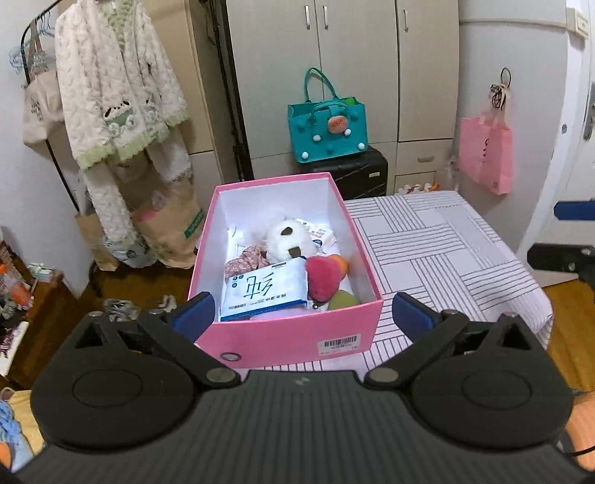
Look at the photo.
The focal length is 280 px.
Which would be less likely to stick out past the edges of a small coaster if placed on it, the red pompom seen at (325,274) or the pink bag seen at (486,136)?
the red pompom

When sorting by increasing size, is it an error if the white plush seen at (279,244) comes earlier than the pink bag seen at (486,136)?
no

